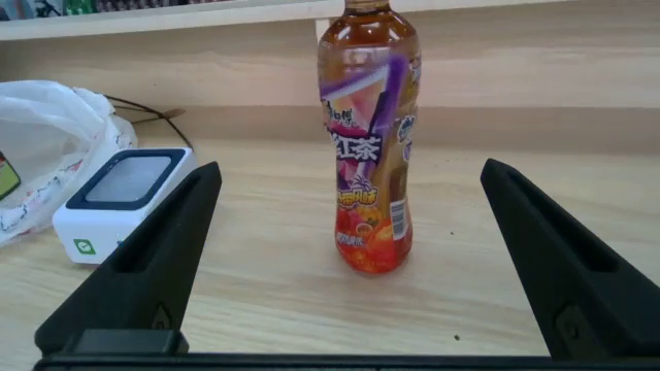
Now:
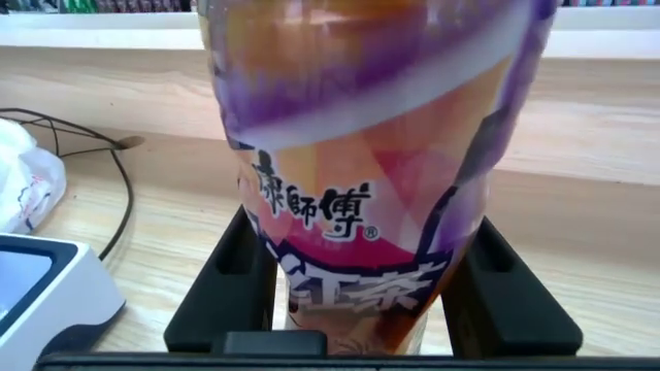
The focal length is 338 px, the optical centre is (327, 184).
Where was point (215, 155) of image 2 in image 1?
[246, 116]
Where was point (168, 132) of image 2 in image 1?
[204, 103]
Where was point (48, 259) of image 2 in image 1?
[167, 157]
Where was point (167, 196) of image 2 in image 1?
[216, 143]
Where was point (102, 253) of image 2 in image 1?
hidden
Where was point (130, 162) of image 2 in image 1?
[179, 125]
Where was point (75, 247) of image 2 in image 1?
[183, 150]
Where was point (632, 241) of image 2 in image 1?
[556, 138]
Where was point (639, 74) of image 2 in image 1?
[555, 22]
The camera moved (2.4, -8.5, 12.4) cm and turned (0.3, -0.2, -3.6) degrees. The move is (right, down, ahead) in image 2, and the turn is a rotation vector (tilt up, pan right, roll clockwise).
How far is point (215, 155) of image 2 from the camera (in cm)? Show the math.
Same point in image 1: (246, 116)
Lens distortion: small
Corrected for the turn = (246, 116) rotated by (-0.3, 0.2, 3.6) degrees = (252, 113)
Parallax in y = 113 - 155 = -42 px
Pixels from centre = 113 - 184 = -71 px
Depth = (focal length * move down - pixels from centre * move ahead) / parallax = (338 * (-8.5) - (-71) * 12.4) / (-42) = (-2873 - (-880.4)) / (-42) = -1992.6 / (-42) = 47.4 cm
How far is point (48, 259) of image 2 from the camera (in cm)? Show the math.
Same point in image 1: (167, 157)
Lens distortion: small
Corrected for the turn = (167, 157) rotated by (-0.3, 0.2, 3.6) degrees = (170, 149)
Parallax in x = 170 - 48 = 122 px
Pixels from centre = 170 - 327 = -157 px
Depth = (focal length * move right - pixels from centre * move ahead) / parallax = (338 * 2.4 - (-157) * 12.4) / 122 = (811.2 - (-1946.8)) / 122 = 2758 / 122 = 22.6 cm
